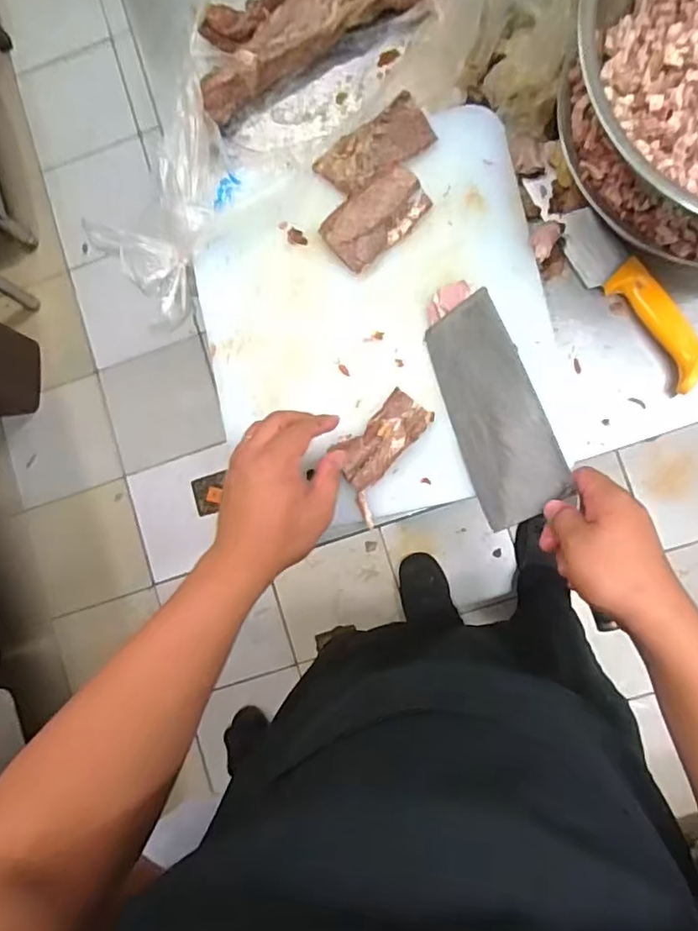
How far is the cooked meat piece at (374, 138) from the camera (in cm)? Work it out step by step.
Edges: (328, 183), (424, 113)
True size ≈ 12.1 cm
Size in the image = sqrt((424 - 328)^2 + (183 - 113)^2) = 119 px
Focal length ≈ 580 px
Distance from the camera = focal length * true size / size in the image = 580 * 12.1 / 119 = 59.0 cm
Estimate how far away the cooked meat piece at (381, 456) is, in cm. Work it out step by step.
Edges: (408, 394), (336, 523)
True size ≈ 14.5 cm
Size in the image = sqrt((408 - 336)^2 + (523 - 394)^2) = 148 px
Distance from the camera = focal length * true size / size in the image = 580 * 14.5 / 148 = 56.8 cm
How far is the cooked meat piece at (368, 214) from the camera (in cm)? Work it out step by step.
Edges: (332, 253), (418, 179)
True size ≈ 11.4 cm
Size in the image = sqrt((418 - 332)^2 + (253 - 179)^2) = 113 px
Distance from the camera = focal length * true size / size in the image = 580 * 11.4 / 113 = 58.5 cm
